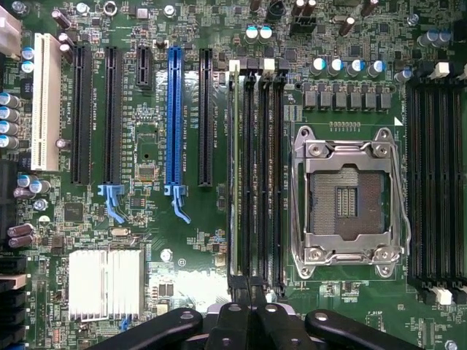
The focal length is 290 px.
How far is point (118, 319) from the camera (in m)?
0.188
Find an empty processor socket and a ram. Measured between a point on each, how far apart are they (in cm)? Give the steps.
Empty processor socket: at (346, 201), depth ≈ 19.5 cm
Ram: at (235, 175), depth ≈ 18.9 cm
Gap across the image ≈ 7.7 cm
Depth gap = 19.5 − 18.9 = 0.6 cm
Distance = √(gap across the image² + depth gap²) = √(7.7² + 0.6²) = 7.7 cm
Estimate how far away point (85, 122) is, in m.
0.189
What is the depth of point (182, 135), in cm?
19.0
